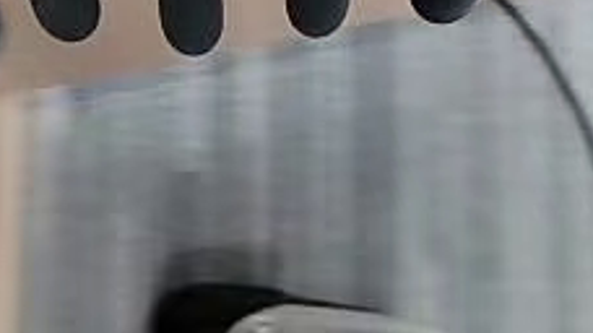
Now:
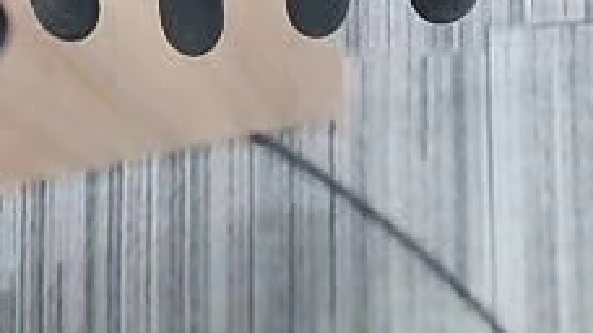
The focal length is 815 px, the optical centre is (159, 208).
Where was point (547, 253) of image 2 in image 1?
out of view
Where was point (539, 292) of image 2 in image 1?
out of view
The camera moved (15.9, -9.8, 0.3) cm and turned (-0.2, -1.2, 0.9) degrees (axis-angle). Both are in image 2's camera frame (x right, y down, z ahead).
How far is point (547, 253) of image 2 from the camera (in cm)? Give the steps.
Match in image 1: out of view, so can't triangulate
Depth by eye ≈ 59.2 cm
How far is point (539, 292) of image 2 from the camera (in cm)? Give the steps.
Match in image 1: out of view, so can't triangulate
Depth by eye ≈ 59.0 cm
